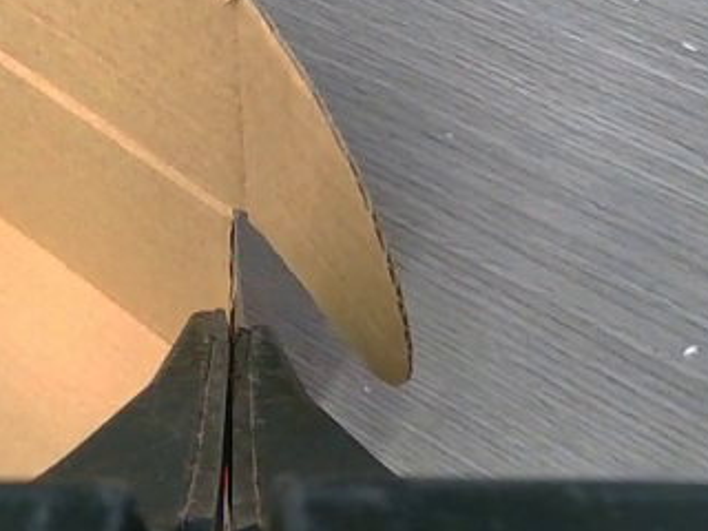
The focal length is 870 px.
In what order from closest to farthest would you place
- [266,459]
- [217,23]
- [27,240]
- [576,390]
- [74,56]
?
[266,459], [217,23], [74,56], [576,390], [27,240]

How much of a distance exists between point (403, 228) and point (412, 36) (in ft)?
0.207

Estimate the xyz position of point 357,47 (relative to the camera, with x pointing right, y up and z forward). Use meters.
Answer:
(0.001, 0.071, 0.282)

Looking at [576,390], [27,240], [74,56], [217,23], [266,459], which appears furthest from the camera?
[27,240]

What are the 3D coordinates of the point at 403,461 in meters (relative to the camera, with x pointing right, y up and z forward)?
(0.014, -0.057, 0.259)

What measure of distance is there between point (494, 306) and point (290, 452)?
18.1 cm

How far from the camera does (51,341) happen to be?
0.273 metres

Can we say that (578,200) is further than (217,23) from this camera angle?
Yes

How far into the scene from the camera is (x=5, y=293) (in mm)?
278

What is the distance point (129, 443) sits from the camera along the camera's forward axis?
9.0 centimetres

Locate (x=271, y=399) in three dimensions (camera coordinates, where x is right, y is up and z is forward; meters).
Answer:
(-0.010, -0.016, 0.105)

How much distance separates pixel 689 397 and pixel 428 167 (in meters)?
0.098

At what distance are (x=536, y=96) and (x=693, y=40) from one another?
0.158 feet

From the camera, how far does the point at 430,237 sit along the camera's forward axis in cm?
26.9

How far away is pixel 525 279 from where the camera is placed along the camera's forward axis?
0.264m

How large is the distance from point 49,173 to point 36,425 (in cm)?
11.2

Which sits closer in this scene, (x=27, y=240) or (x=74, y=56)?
(x=74, y=56)

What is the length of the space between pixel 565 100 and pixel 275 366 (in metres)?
0.180

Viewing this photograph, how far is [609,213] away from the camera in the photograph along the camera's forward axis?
0.867 ft

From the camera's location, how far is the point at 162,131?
0.450 feet

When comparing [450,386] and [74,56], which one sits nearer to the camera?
[74,56]

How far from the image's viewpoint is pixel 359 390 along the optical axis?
0.264 m

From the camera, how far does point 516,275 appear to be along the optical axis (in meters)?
0.264
